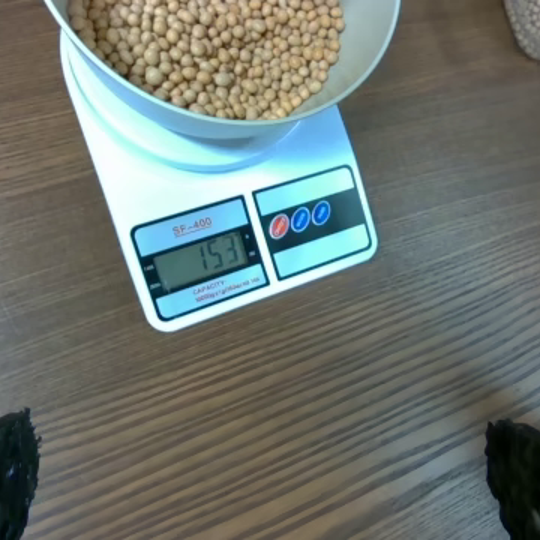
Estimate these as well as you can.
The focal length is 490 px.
Tell me the end-effector-frame translation to the white bowl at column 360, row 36. Roughly is fine.
=> I'd say 45 mm right, 71 mm up and 211 mm forward.
How much more forward travel do the fingers need to be level with the scale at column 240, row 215? Roughly is fine.
=> About 201 mm.
Where does the scale sit, left or right, with respect to the gripper?
=> The scale? left.
please estimate depth for the display
Roughly is fine.
=> Approximately 280 mm.
Compared with the jaws, is the display on the left or the right?
=> Left, I think.
